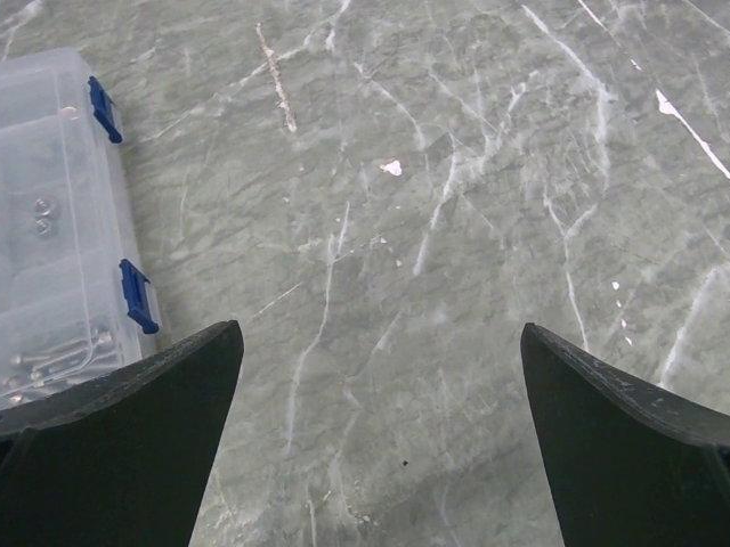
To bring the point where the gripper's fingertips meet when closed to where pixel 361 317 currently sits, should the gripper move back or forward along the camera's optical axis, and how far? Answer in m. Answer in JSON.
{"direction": "forward", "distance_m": 0.094}

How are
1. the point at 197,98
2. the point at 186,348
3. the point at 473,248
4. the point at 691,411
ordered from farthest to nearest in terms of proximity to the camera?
the point at 197,98, the point at 473,248, the point at 186,348, the point at 691,411

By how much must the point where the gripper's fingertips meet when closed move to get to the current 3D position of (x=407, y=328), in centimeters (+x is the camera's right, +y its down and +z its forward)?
(1.7, 0.9, 9.0)

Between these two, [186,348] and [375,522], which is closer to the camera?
[186,348]

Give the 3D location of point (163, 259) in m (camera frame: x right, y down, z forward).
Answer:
(-0.105, -0.007, 0.266)

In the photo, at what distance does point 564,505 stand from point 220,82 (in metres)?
0.309

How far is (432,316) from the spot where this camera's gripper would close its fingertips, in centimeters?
9.7

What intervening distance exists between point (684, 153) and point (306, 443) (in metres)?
0.267

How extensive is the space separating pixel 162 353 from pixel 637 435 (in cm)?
10.0

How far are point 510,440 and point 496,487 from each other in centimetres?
2.1

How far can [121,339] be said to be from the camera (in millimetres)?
201

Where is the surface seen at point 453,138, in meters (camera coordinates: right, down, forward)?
(0.053, -0.081, 0.291)

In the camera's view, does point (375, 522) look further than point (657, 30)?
No

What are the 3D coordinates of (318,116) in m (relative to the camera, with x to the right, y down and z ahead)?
(-0.028, -0.096, 0.305)

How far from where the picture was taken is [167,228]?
10.80 inches

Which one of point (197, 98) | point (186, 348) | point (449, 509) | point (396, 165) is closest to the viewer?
point (186, 348)

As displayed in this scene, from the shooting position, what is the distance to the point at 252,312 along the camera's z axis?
0.249 meters

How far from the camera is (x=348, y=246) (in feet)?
0.861

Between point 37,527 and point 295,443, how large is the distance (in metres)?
0.154

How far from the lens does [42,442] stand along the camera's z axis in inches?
2.77

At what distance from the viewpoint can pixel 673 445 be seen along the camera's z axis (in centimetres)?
6.4

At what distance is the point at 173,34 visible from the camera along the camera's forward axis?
0.346m

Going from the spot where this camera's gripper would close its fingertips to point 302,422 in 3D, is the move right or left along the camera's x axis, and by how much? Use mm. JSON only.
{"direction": "left", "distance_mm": 32}

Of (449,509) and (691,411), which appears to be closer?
(691,411)

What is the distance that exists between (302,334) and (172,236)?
0.094 meters

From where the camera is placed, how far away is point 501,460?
0.209 meters

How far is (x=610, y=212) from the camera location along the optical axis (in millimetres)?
262
